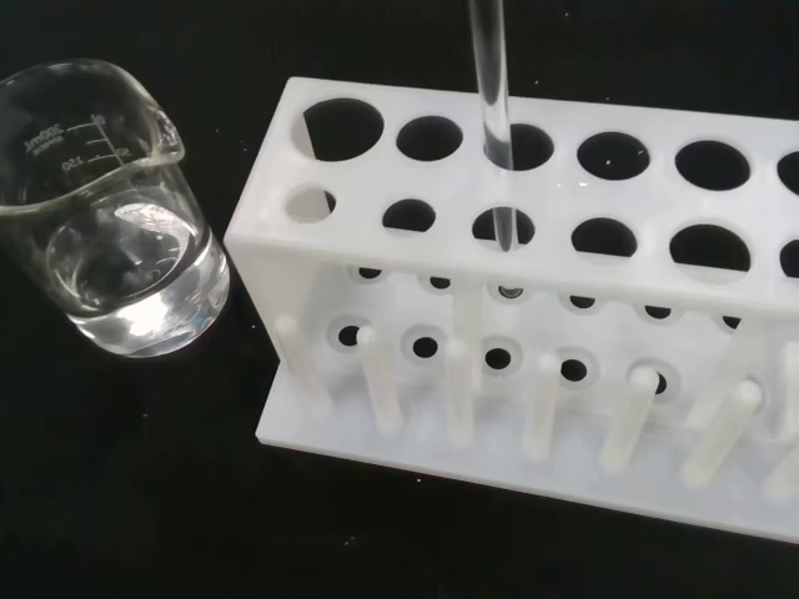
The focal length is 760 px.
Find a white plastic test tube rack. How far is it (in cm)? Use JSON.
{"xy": [526, 323], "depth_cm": 29.6}
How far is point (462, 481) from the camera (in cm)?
27.1
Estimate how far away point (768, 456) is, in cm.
26.0
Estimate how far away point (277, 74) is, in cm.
39.0
